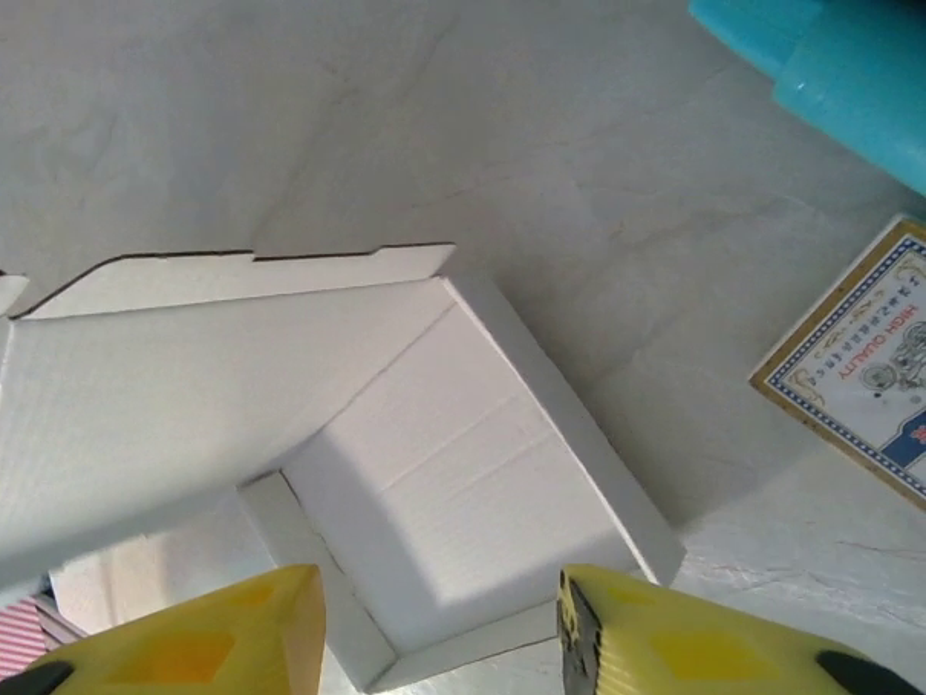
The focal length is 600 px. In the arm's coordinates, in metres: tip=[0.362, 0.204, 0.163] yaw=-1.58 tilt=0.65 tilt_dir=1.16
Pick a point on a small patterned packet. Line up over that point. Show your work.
Small patterned packet: pixel (865, 383)
Going straight down, the gripper lands at: (679, 391)
Offset right in the picture ~ 0.052 m
Offset up in the picture ~ 0.013 m
Picture right, in the arm's axes = (cos(yaw), sin(yaw)) = (cos(-1.58), sin(-1.58)) = (-0.009, -1.000)
Picture up, in the arm's axes = (-sin(yaw), cos(yaw)) = (1.000, -0.009)
Move = offset right * picture right + offset up * picture up = 0.052 * (-0.009, -1.000) + 0.013 * (1.000, -0.009) = (0.013, -0.052) m
Target = tip + move = (0.362, 0.204) + (0.013, -0.052) = (0.375, 0.152) m
Distance to move = sqrt(0.013**2 + (-0.052)**2) = 0.054 m
Lined up to begin with (within 0.02 m)? 0.054 >= 0.02, so no
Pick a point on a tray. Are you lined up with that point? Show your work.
Tray: pixel (459, 467)
Going straight down, the gripper lands at: (679, 391)
Offset right in the picture ~ -0.095 m
Offset up in the picture ~ -0.050 m
Picture right, in the arm's axes = (cos(yaw), sin(yaw)) = (cos(-1.58), sin(-1.58)) = (-0.009, -1.000)
Picture up, in the arm's axes = (-sin(yaw), cos(yaw)) = (1.000, -0.009)
Move = offset right * picture right + offset up * picture up = -0.095 * (-0.009, -1.000) + (-0.050) * (1.000, -0.009) = (-0.049, 0.095) m
Target = tip + move = (0.362, 0.204) + (-0.049, 0.095) = (0.313, 0.299) m
Distance to move = sqrt((-0.049)**2 + 0.095**2) = 0.107 m
Lined up (within 0.02 m)? 0.107 >= 0.02, so no
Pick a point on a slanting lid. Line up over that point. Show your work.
Slanting lid: pixel (178, 383)
Going straight down, the gripper lands at: (679, 391)
Offset right in the picture ~ -0.114 m
Offset up in the picture ~ 0.013 m
Picture right, in the arm's axes = (cos(yaw), sin(yaw)) = (cos(-1.58), sin(-1.58)) = (-0.009, -1.000)
Picture up, in the arm's axes = (-sin(yaw), cos(yaw)) = (1.000, -0.009)
Move = offset right * picture right + offset up * picture up = -0.114 * (-0.009, -1.000) + 0.013 * (1.000, -0.009) = (0.014, 0.114) m
Target = tip + move = (0.362, 0.204) + (0.014, 0.114) = (0.376, 0.318) m
Distance to move = sqrt(0.014**2 + 0.114**2) = 0.115 m
Lined up to begin with (within 0.02 m)? 0.115 >= 0.02, so no
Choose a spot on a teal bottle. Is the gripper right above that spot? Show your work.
Teal bottle: pixel (825, 61)
Going straight down, the gripper lands at: (679, 391)
Offset right in the picture ~ 0.035 m
Offset up in the picture ~ 0.094 m
Picture right, in the arm's axes = (cos(yaw), sin(yaw)) = (cos(-1.58), sin(-1.58)) = (-0.009, -1.000)
Picture up, in the arm's axes = (-sin(yaw), cos(yaw)) = (1.000, -0.009)
Move = offset right * picture right + offset up * picture up = 0.035 * (-0.009, -1.000) + 0.094 * (1.000, -0.009) = (0.094, -0.036) m
Target = tip + move = (0.362, 0.204) + (0.094, -0.036) = (0.456, 0.168) m
Distance to move = sqrt(0.094**2 + (-0.036)**2) = 0.101 m
Lined up (within 0.02 m)? 0.101 >= 0.02, so no
